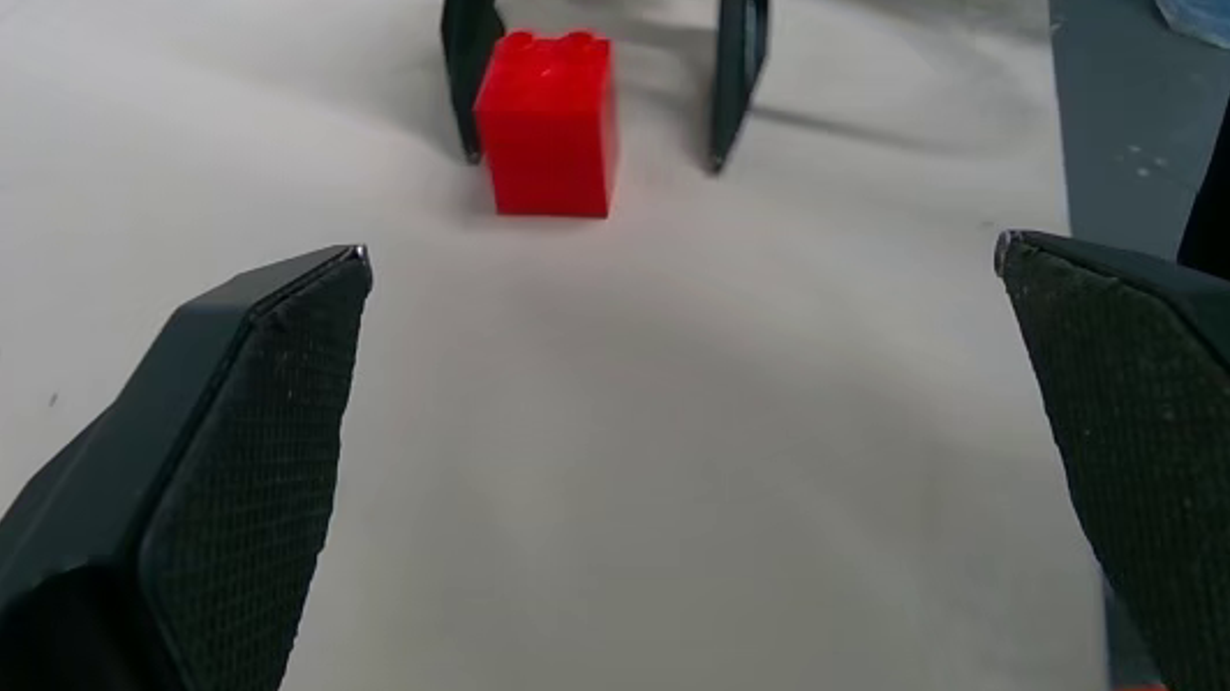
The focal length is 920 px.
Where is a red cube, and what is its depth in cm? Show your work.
Position in the image: (546, 100)
Opposite edges: (545, 40), (545, 213)
Apparent size = 213 - 40 = 173 px
Actual size ≈ 4.5 cm
Depth = focal length × actual size / apparent size = 920 × 4.5 / 173 = 23.9 cm
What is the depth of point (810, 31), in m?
0.31
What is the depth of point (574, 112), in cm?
21.9
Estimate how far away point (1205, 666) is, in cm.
6.8
